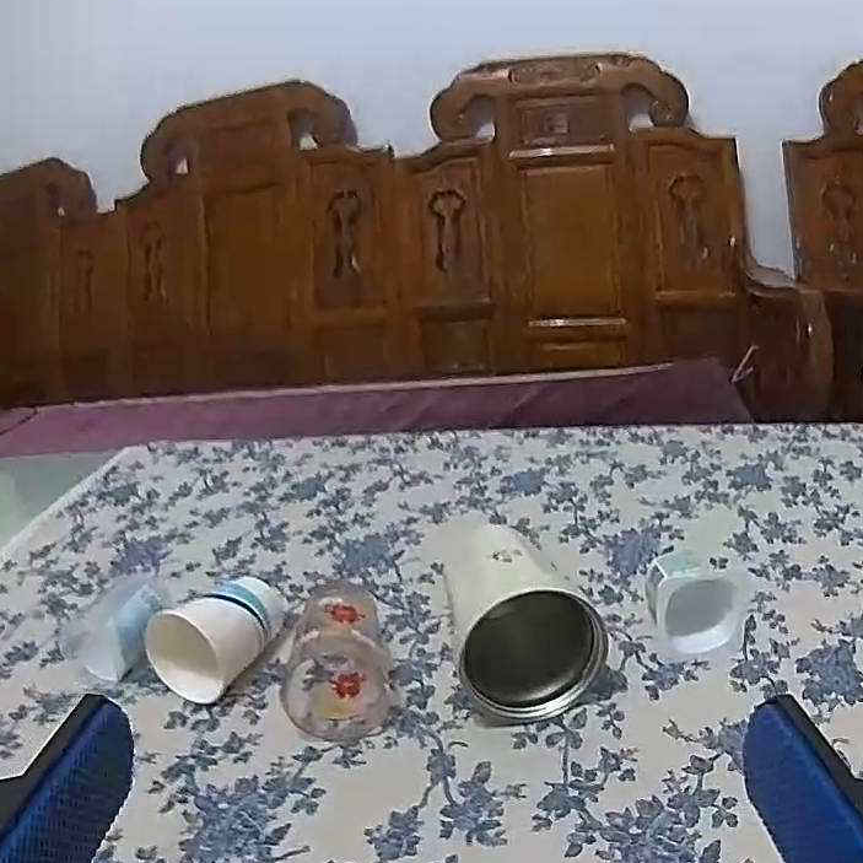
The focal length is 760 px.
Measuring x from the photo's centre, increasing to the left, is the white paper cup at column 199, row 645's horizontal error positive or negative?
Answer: positive
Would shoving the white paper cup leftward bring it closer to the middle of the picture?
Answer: no
